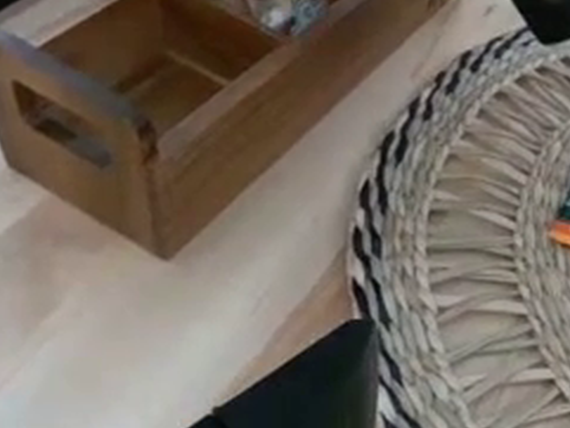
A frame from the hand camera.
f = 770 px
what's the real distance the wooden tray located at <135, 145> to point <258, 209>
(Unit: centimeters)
Around 7.2 cm
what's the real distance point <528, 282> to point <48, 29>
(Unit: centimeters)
Around 23.8 cm
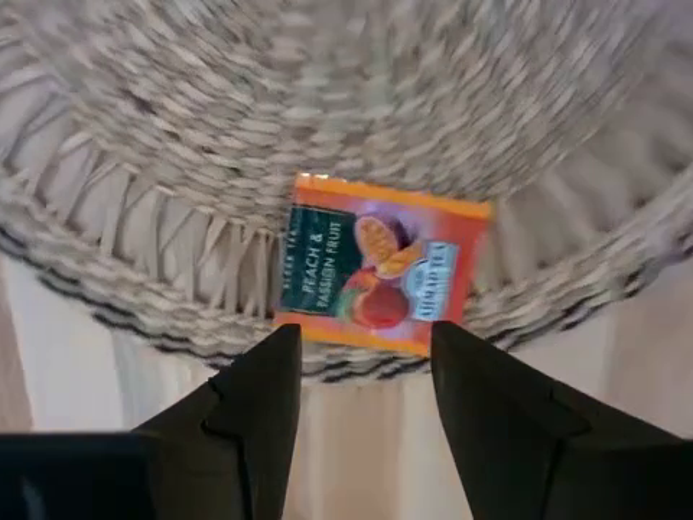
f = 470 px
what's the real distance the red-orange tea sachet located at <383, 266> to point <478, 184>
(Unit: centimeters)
Around 5.0 cm
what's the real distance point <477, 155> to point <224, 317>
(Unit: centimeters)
Around 12.3 cm
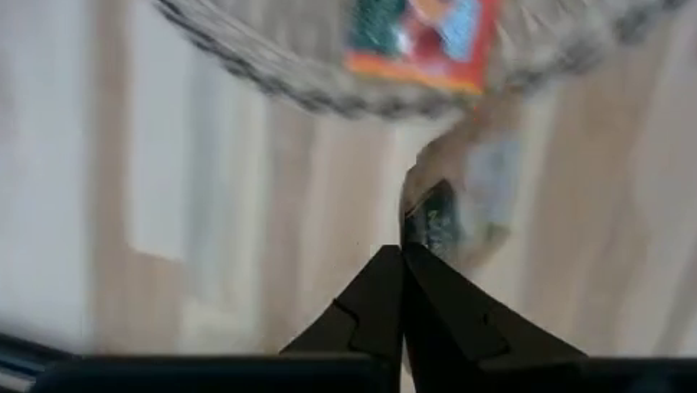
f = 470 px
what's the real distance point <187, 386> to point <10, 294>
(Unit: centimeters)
Around 42.8 cm
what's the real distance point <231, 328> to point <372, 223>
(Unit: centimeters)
Around 13.3 cm
